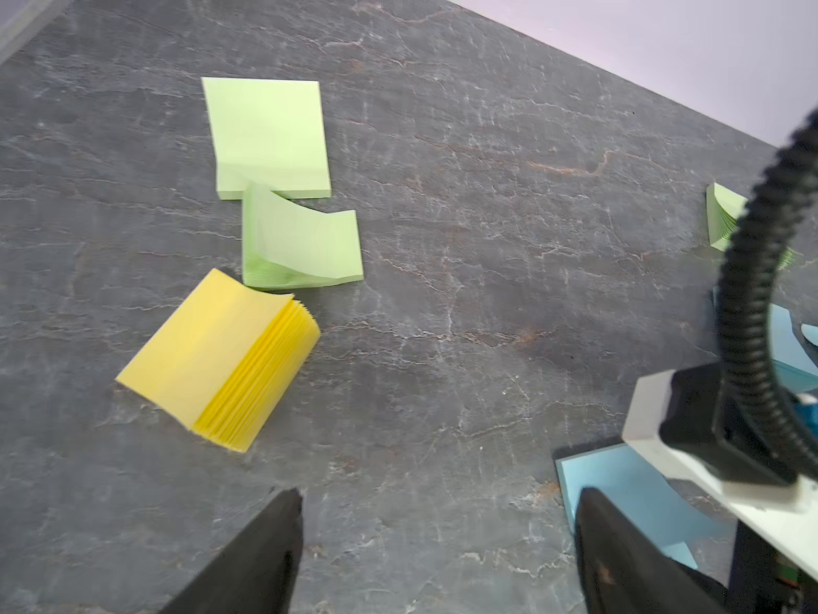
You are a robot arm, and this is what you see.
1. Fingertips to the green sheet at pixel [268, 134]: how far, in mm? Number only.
268
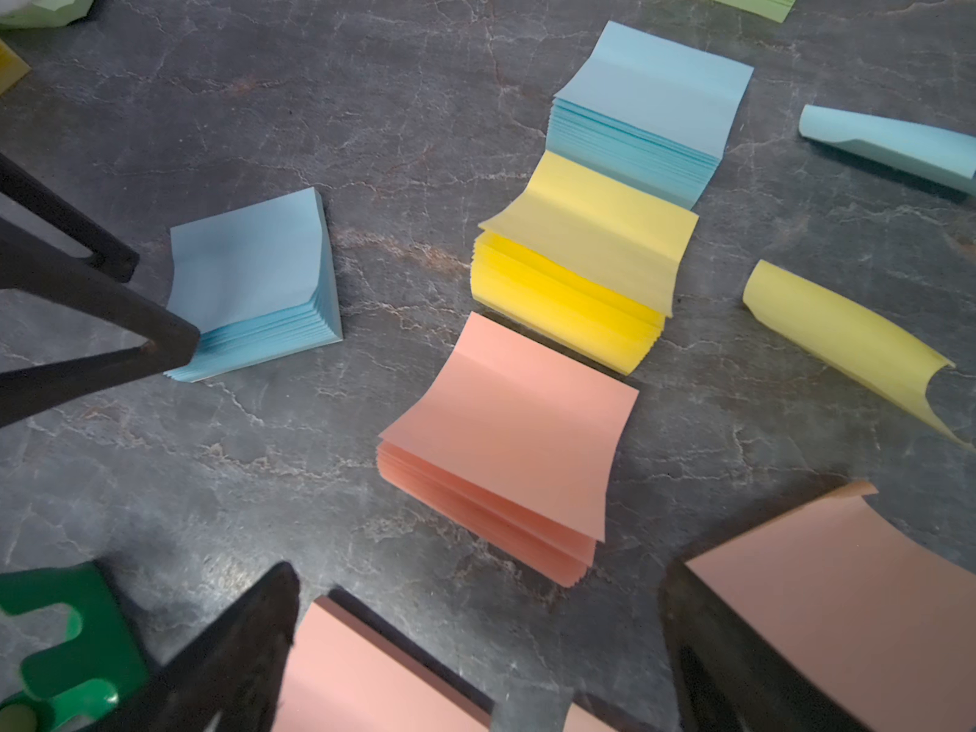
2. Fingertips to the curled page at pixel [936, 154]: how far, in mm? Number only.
265
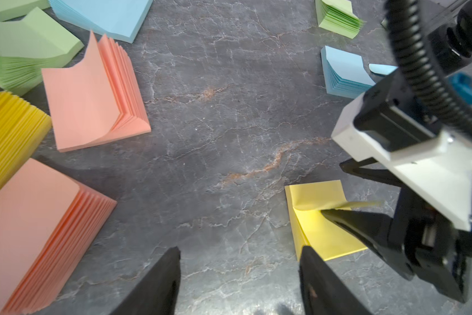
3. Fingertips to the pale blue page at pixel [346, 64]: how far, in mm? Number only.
322
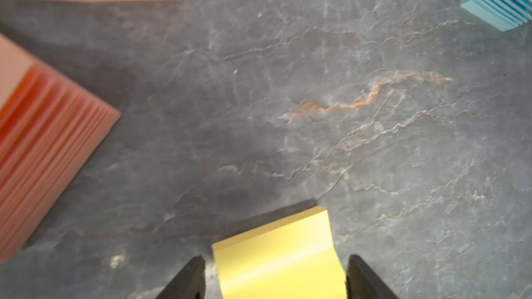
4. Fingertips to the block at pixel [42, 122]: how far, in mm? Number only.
104
